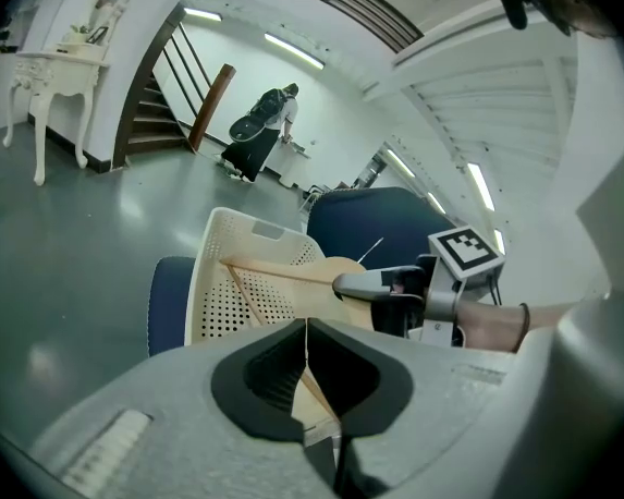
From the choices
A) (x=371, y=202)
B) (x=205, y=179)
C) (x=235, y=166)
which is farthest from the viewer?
(x=235, y=166)

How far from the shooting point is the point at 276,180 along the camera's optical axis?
9.985 ft

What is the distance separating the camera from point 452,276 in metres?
0.127

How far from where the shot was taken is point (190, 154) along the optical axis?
1663 mm

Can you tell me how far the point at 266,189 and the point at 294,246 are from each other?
2.253 metres

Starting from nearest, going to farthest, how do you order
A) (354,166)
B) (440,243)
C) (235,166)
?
1. (440,243)
2. (235,166)
3. (354,166)

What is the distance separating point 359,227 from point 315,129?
135.72 inches

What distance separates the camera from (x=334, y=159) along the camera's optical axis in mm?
3298

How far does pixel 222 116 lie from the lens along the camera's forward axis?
245.7cm

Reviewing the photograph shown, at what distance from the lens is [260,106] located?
4.877ft

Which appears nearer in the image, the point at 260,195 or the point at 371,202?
the point at 371,202

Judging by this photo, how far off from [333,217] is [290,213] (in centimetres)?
190.0

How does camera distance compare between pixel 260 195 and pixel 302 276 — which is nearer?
pixel 302 276

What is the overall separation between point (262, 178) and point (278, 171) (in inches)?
29.47

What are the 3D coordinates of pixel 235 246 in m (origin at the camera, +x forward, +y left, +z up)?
(0.346, 0.170, 0.005)

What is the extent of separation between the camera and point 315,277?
238 mm

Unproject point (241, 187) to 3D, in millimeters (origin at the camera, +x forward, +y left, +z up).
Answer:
(1891, 897, 775)

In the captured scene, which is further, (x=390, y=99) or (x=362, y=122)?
(x=362, y=122)

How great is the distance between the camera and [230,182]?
1.805 meters

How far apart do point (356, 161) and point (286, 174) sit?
1666 millimetres

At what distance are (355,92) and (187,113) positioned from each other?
3.535m

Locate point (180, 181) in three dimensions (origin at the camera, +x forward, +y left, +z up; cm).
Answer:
(122.0, 124.8, 63.0)

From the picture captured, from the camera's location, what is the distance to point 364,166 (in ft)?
11.355
